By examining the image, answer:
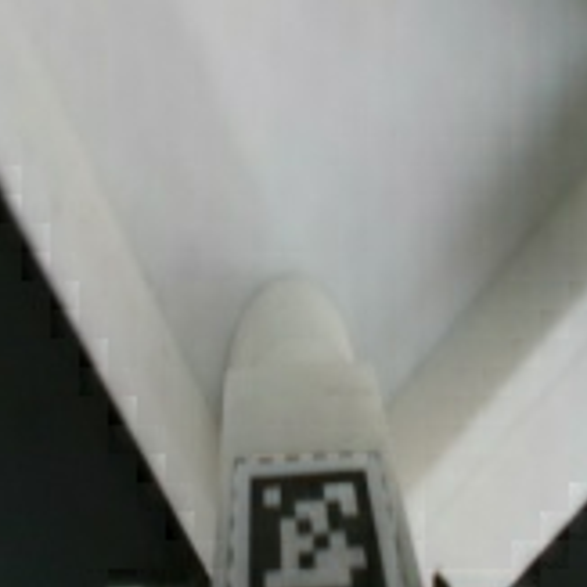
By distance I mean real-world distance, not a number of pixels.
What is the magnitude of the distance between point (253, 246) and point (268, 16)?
3.1 cm

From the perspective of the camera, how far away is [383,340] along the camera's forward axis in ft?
0.49

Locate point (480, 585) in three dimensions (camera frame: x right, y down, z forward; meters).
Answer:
(0.044, 0.039, 0.135)

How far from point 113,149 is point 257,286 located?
39 millimetres

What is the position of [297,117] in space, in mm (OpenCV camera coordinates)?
(1, -24, 137)

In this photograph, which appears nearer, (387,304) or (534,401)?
(534,401)

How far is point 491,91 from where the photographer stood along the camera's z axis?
0.14 meters

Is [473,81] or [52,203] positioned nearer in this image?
[52,203]

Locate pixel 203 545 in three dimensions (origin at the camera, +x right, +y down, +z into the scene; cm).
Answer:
(-2.0, 3.2, 12.6)

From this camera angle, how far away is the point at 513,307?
0.450ft

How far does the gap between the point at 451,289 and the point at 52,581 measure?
0.388 ft

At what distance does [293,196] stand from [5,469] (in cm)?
8.7

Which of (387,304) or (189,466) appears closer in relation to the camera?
(189,466)

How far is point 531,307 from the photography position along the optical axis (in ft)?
0.44

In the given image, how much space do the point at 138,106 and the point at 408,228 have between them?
0.07 m

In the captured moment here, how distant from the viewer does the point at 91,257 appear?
4.71 inches

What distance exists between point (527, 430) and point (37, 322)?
0.391 ft

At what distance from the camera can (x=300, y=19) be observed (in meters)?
0.13

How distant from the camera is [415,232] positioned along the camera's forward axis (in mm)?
145

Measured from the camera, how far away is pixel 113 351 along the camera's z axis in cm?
11.7

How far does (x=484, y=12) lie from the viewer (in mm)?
137
